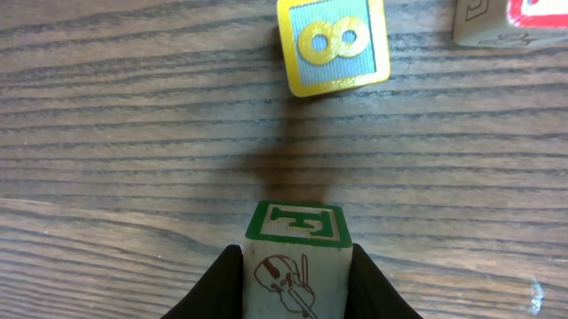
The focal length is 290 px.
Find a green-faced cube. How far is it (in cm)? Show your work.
Position in the image: (298, 245)
Edge pixels: (244, 259), (351, 259)
Apparent span = 351 - 244 = 107 px
Actual span ≈ 2.8 cm
Depth = focal length * actual span / apparent span = 290 * 2.8 / 107 = 7.6 cm
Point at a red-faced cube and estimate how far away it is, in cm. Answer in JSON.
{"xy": [500, 23], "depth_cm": 8.2}
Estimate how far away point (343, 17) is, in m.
0.082
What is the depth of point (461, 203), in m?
0.121
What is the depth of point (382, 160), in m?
0.120
